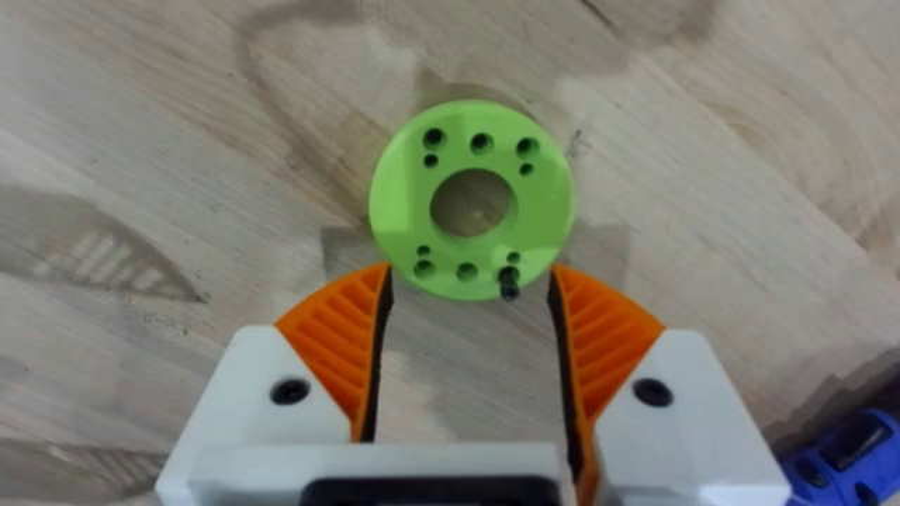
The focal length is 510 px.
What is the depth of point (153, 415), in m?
0.27
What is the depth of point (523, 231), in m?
0.22
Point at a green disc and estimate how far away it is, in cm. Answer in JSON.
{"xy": [470, 134], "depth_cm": 20.3}
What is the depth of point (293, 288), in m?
0.25
